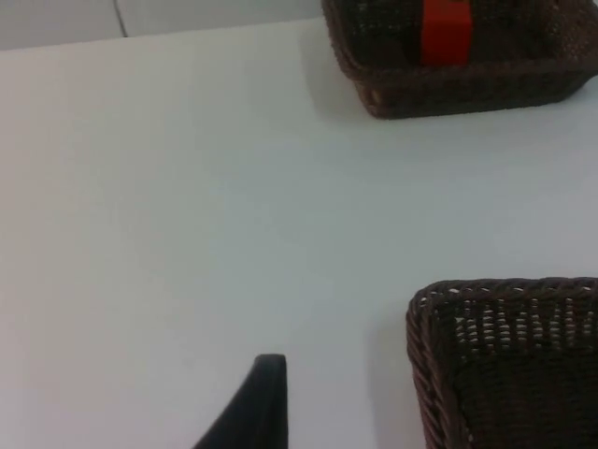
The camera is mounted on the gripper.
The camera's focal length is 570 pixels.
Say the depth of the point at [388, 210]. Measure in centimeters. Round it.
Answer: Its depth is about 53 cm.
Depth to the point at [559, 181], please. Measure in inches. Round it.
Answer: The camera is 22 in from the point at [559, 181].
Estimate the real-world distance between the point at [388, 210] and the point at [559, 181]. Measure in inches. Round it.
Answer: roughly 7 in
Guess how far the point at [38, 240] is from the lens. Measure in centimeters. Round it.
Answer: The camera is 52 cm from the point at [38, 240].
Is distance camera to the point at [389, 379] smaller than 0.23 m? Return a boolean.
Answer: False
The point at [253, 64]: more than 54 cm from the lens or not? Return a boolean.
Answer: True
